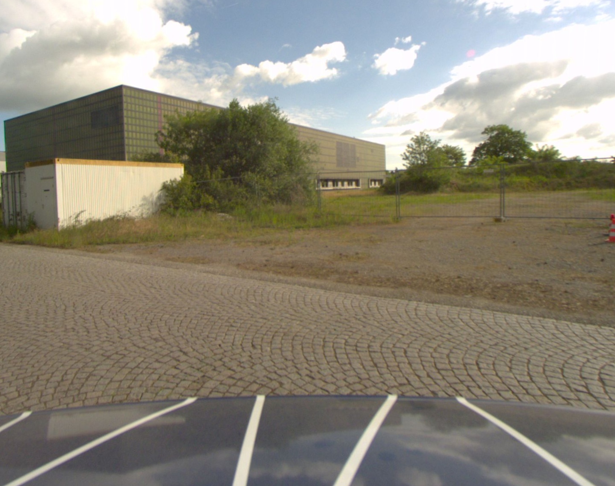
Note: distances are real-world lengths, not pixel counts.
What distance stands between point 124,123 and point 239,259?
88.0ft

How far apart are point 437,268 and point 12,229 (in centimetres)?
1429

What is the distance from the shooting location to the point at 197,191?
19154 millimetres

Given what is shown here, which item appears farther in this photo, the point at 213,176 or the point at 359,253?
the point at 213,176

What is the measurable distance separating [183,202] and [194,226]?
3.06 metres

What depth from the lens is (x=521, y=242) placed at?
10632 mm

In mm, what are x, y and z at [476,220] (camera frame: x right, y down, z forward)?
(6345, -922, 15872)

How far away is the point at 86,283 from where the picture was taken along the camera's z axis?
6.86 meters

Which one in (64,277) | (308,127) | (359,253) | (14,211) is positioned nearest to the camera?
(64,277)

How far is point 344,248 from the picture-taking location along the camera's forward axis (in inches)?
414

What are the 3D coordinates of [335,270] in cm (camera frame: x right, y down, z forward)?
(48, 52, 785)

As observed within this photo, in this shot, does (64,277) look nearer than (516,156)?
Yes

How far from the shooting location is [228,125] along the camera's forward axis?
20.9 metres

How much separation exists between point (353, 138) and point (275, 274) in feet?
219

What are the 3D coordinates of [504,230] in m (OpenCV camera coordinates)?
(5.98, -0.47, 12.98)

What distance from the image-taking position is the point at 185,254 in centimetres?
969

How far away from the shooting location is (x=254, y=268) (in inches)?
318

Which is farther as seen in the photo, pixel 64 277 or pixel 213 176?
pixel 213 176

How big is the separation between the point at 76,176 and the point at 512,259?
13715mm

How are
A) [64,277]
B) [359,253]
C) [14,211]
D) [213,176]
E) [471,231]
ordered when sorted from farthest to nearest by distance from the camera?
1. [213,176]
2. [14,211]
3. [471,231]
4. [359,253]
5. [64,277]

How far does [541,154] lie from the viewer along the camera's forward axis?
70.7m

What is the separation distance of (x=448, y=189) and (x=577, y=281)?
4611 cm

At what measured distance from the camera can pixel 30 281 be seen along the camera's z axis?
275 inches
